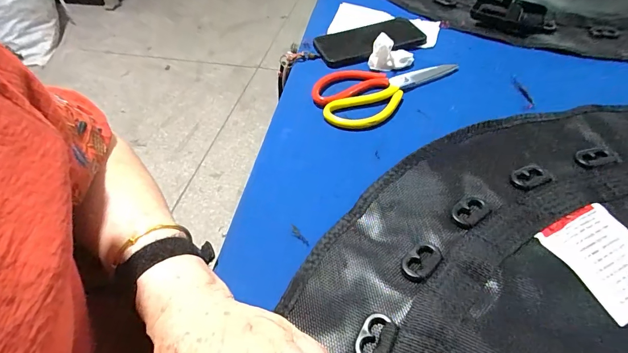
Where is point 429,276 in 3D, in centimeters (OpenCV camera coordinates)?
(9.8, 8.5, 29.8)

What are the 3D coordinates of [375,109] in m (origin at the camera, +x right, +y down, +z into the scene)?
(0.079, -0.085, 0.451)

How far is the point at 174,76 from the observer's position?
181.2 centimetres

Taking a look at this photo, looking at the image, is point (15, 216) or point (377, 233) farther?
point (377, 233)

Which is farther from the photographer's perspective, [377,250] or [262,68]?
[262,68]

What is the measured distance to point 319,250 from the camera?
12.58 inches

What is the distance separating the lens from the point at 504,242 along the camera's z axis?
1.048 feet

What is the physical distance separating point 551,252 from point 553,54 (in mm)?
359

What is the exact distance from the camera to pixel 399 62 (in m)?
0.510

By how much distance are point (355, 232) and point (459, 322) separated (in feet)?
0.367

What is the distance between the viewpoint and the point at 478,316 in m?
0.274

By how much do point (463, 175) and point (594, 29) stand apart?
0.422 meters

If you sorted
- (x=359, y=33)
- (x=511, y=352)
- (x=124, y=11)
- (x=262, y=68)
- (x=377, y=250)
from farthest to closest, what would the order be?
(x=124, y=11)
(x=262, y=68)
(x=359, y=33)
(x=377, y=250)
(x=511, y=352)

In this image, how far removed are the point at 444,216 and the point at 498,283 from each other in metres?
0.073

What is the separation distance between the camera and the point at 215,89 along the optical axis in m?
1.773

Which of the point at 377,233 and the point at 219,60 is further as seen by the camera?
the point at 219,60

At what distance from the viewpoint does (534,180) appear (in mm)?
363

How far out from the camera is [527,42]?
22.11 inches

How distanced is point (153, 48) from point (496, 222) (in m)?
2.213

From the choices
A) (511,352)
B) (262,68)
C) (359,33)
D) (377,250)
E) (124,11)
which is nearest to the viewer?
(511,352)

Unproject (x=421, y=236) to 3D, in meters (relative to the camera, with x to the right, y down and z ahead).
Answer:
(0.099, 0.055, 0.324)

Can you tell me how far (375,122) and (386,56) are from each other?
0.399ft

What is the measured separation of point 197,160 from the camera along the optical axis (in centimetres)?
142.3
